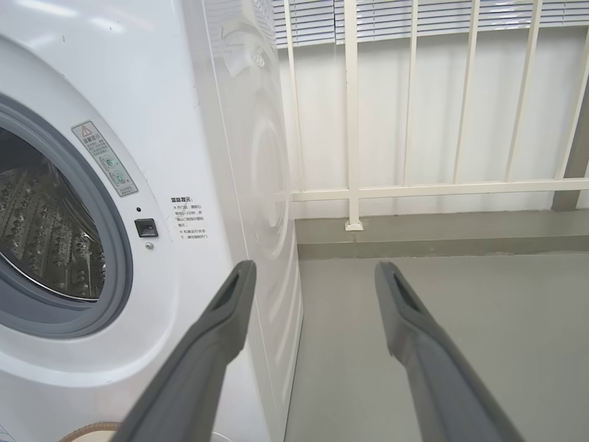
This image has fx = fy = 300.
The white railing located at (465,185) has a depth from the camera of 1057 mm.
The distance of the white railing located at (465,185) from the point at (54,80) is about 1145 mm.
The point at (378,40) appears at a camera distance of 1003 mm.
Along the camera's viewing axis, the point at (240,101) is 364 mm out.
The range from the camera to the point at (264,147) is 469 mm.
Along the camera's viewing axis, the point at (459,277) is 952 mm out.
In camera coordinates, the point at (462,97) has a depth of 1026 mm.
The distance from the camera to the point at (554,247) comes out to 1018 mm.
